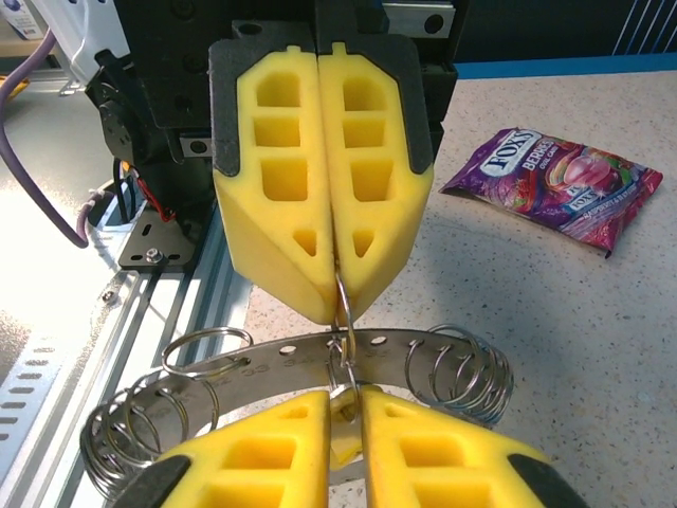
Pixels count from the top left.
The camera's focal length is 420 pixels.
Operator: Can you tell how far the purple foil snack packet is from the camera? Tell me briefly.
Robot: The purple foil snack packet sits about 36.2 centimeters away.
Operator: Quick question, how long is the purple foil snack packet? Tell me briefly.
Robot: Looks like 16.1 centimeters.
